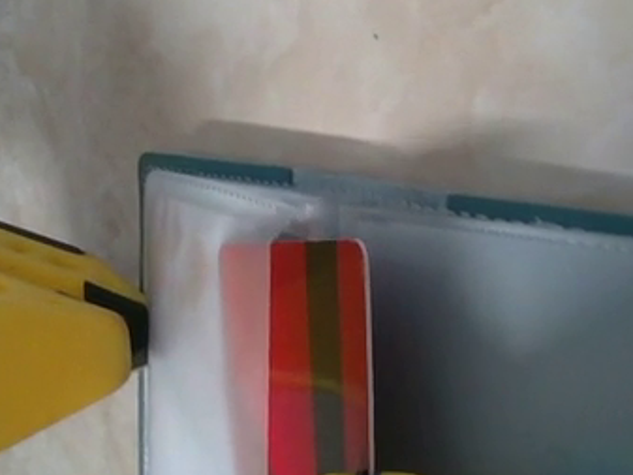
Guess how far pixel x=231, y=406 is from the lens. Give it in millimeters. Answer: 140 millimetres.
Guess how far the red credit card @ x=320, y=340 is from the lens. Give it in millimeters. Answer: 109 millimetres.
Guess how far pixel x=374, y=188 is from the lens. Give it in millimeters. Answer: 124 millimetres.
Guess how far pixel x=412, y=173 is from the lens. Give it in millimeters. Answer: 116 millimetres.
Guess how far pixel x=111, y=250 is from the lens. Give it in millimeters. Answer: 221 millimetres.
Guess how far pixel x=335, y=295 is from the lens. Give it in millimeters. Answer: 108 millimetres.
So which is further, pixel x=89, y=231 or pixel x=226, y=260? Answer: Pixel x=89, y=231.
Please compute the straight-line distance between pixel x=226, y=260 and pixel x=111, y=250. Give it in millimeters. Answer: 92 millimetres.
